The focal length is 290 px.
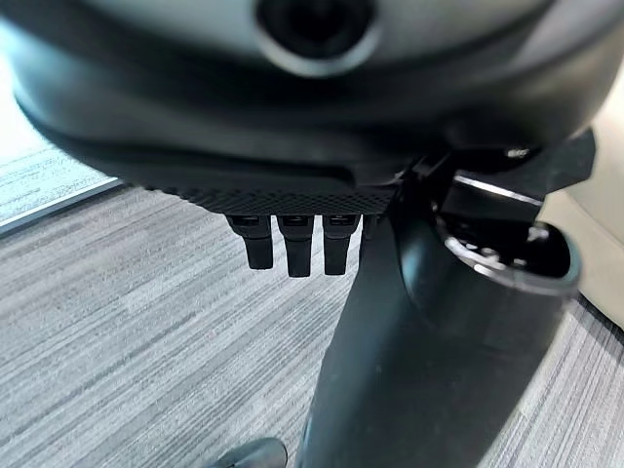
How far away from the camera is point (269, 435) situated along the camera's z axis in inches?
20.36

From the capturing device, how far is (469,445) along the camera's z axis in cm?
6.2

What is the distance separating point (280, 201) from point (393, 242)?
0.121 feet

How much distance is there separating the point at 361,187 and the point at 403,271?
0.02 metres

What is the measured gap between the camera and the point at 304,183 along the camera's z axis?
64 millimetres

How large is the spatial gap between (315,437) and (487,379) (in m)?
0.05

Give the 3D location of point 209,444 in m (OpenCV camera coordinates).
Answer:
(-0.194, 0.330, 0.491)

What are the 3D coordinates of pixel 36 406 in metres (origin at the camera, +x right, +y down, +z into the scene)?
(-0.454, 0.252, 0.455)

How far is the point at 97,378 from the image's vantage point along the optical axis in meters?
0.49

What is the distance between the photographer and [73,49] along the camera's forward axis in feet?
0.14

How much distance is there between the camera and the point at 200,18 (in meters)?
0.04

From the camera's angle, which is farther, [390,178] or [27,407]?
[27,407]

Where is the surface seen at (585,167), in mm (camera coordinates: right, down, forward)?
(54, -16, 61)

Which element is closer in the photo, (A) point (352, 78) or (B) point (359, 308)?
(A) point (352, 78)

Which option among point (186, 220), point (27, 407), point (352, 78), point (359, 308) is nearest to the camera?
point (352, 78)

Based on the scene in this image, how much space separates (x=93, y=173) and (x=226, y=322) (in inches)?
16.73

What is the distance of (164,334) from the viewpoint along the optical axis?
0.54m

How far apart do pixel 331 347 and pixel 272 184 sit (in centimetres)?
4.8

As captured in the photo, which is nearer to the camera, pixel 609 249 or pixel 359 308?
pixel 359 308

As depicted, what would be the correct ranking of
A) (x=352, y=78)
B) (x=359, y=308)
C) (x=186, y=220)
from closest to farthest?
(x=352, y=78), (x=359, y=308), (x=186, y=220)

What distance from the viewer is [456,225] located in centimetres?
6.2

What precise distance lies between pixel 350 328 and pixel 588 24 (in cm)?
6.8

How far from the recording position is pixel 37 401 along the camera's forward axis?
458mm
